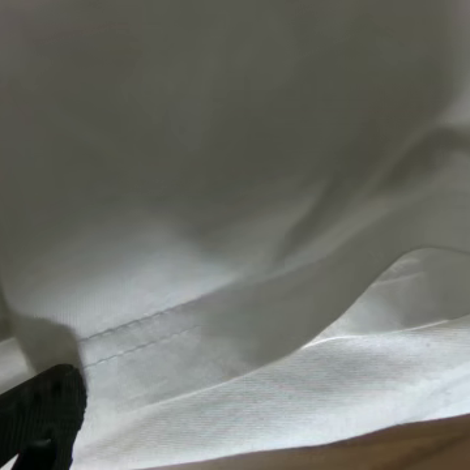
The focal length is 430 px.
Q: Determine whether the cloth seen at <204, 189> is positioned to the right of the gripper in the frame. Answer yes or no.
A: no
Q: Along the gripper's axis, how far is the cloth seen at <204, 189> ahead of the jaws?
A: about 22 mm
